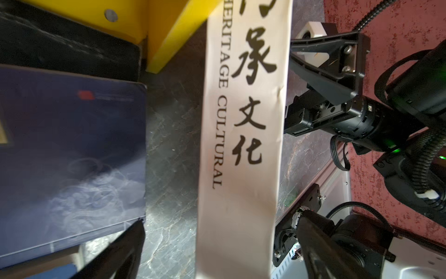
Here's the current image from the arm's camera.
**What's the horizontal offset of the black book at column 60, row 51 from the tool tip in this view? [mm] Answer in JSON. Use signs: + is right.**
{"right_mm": -114}

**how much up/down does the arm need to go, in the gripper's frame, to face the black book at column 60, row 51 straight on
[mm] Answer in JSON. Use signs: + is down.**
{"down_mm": -90}

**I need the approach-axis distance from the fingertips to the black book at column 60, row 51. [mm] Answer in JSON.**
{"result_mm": 67}

